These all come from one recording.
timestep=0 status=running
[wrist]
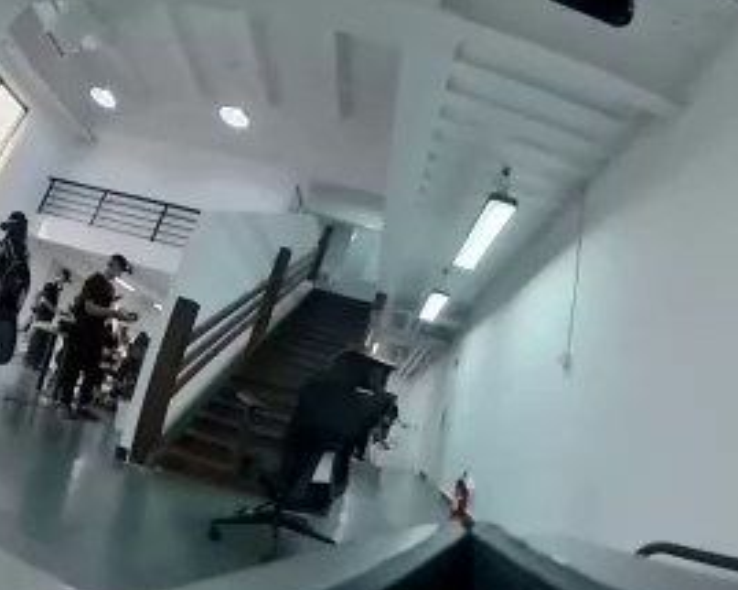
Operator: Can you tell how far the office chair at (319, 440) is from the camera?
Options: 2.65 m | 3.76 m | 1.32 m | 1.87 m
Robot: 1.87 m
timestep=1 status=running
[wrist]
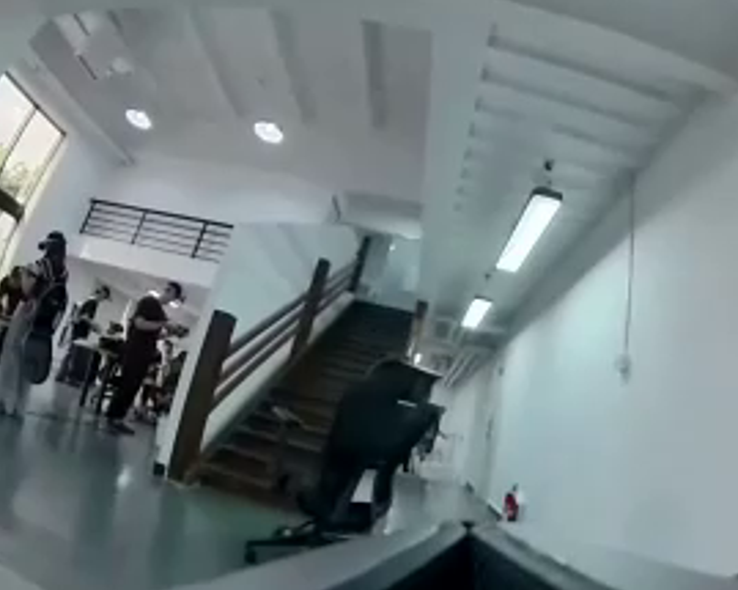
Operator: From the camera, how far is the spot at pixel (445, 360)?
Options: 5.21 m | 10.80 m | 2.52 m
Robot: 5.21 m
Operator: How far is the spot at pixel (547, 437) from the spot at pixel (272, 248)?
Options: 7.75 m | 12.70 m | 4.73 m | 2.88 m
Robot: 2.88 m
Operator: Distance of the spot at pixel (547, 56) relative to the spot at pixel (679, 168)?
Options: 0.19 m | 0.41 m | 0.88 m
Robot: 0.88 m
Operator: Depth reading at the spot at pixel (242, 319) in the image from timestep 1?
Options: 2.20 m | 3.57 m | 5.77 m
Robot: 3.57 m
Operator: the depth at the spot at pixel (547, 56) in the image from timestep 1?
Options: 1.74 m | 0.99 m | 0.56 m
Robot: 1.74 m
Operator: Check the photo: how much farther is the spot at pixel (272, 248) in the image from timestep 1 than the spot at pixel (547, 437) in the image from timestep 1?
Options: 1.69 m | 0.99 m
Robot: 0.99 m
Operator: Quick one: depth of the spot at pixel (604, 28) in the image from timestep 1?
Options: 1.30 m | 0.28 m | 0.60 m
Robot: 1.30 m
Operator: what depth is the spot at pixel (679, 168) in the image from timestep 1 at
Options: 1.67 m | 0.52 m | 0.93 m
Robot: 1.67 m
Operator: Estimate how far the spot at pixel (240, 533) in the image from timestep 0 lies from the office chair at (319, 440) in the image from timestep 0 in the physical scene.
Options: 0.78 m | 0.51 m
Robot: 0.78 m
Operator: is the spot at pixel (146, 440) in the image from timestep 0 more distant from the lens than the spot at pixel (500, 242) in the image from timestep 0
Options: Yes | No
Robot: No
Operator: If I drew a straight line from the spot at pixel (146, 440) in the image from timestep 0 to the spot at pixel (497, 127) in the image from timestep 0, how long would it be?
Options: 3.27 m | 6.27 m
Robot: 3.27 m
